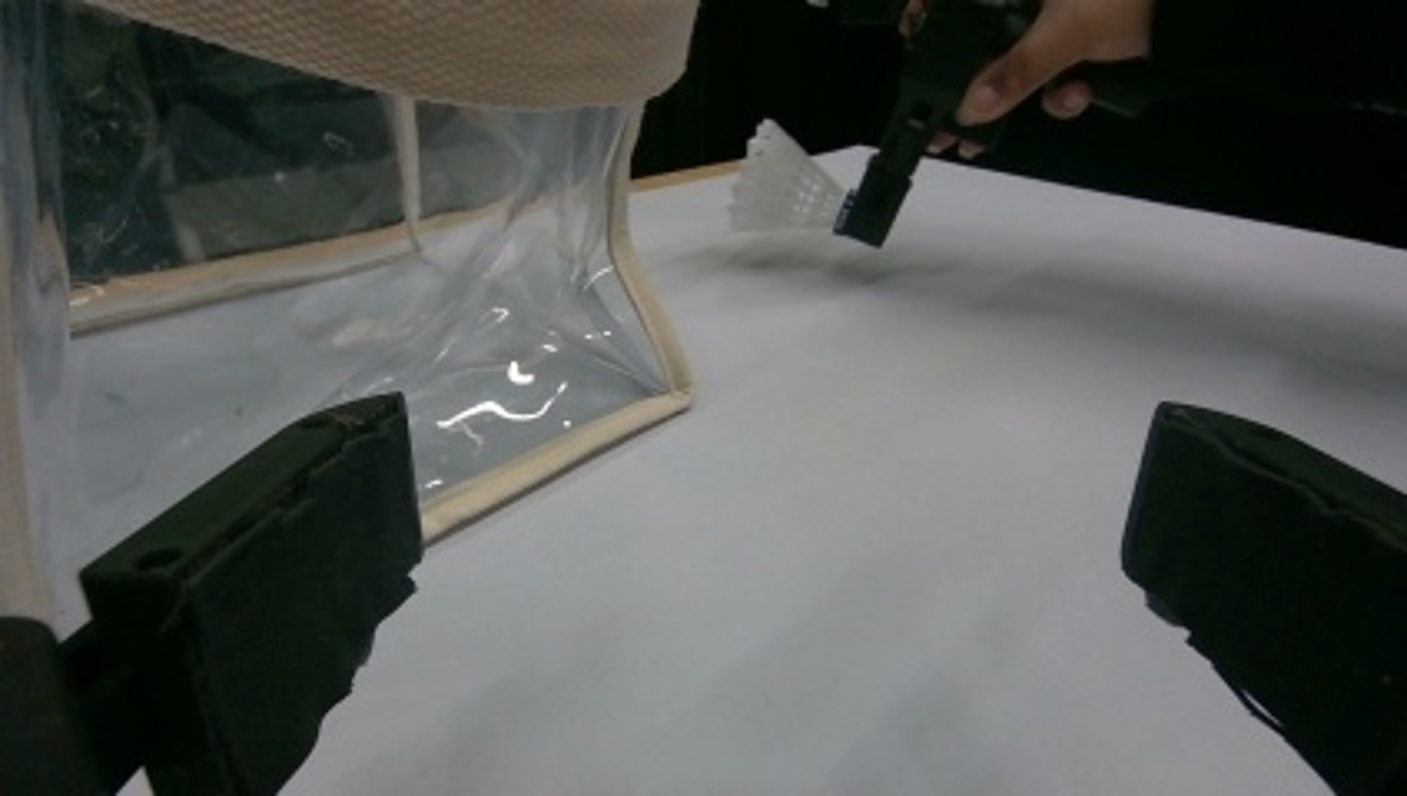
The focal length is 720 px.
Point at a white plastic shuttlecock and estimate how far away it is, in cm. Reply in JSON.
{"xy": [788, 197], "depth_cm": 39.0}
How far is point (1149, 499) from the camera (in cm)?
8.6
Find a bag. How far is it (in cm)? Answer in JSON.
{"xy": [333, 243], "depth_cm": 41.2}
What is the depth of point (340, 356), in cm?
31.1
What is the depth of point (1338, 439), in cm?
27.9
